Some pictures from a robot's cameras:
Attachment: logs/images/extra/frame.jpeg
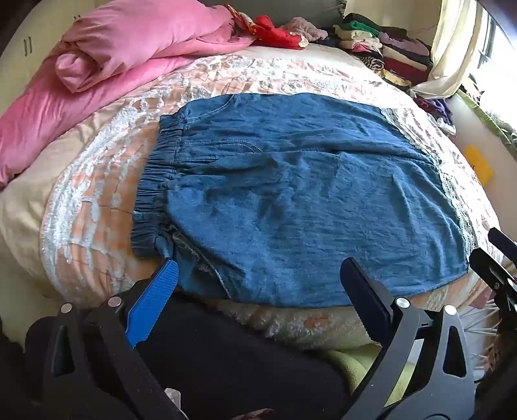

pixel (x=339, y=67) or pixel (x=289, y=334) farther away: pixel (x=339, y=67)
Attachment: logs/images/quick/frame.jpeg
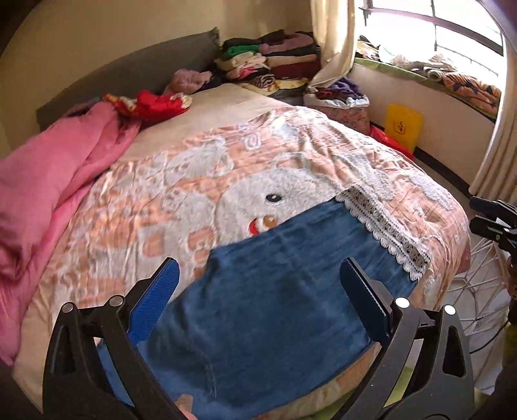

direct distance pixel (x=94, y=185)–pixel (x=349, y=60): 182.8 centimeters
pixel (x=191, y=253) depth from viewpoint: 30.4 centimeters
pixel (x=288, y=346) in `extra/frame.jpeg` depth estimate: 16.8 centimeters
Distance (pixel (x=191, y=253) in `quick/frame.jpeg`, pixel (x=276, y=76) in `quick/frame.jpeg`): 169.7 centimeters
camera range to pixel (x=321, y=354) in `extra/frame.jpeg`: 17.5 centimeters
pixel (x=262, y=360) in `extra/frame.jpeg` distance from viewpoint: 12.8 centimeters
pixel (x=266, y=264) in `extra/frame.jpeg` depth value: 16.7 centimeters
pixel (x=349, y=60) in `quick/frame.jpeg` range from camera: 116.2 centimeters
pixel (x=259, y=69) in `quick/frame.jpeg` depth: 139.0 centimeters
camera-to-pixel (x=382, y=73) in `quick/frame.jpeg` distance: 115.4 centimeters
